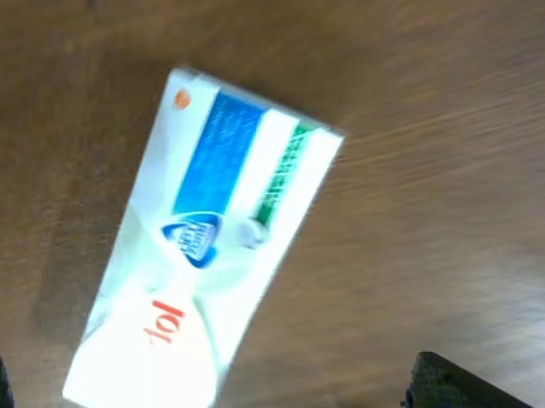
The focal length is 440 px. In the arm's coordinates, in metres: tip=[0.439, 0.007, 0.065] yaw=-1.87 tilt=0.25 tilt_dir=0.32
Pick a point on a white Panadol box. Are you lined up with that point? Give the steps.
White Panadol box: pixel (237, 154)
Spot straight below the gripper: (231, 298)
Gap right in the picture ≈ 0.001 m
Gap up in the picture ≈ 0.045 m
Picture right, in the arm's axes = (cos(yaw), sin(yaw)) = (cos(-1.87), sin(-1.87)) = (-0.295, -0.956)
Picture up, in the arm's axes = (-sin(yaw), cos(yaw)) = (0.956, -0.295)
Move = gap right × picture right + gap up × picture up = 0.001 × (-0.295, -0.956) + 0.045 × (0.956, -0.295) = (0.043, -0.014) m
Goal = tip + move = (0.439, 0.007) + (0.043, -0.014) = (0.482, -0.007) m
Distance to move = √(0.043² + (-0.014)²) = 0.045 m
Lined up (within 0.02 m)? 0.045 ≥ 0.02, so no
